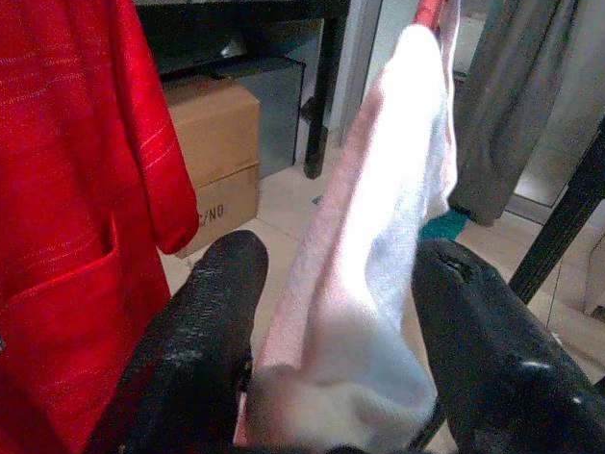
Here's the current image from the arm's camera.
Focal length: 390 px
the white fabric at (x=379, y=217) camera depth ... 3.4in
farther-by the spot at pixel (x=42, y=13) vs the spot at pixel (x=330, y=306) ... 3.6in
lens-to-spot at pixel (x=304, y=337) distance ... 3.1in
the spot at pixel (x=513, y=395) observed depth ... 2.3in
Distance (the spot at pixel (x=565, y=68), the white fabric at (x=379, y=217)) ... 54.1in
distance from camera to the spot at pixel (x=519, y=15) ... 44.7in
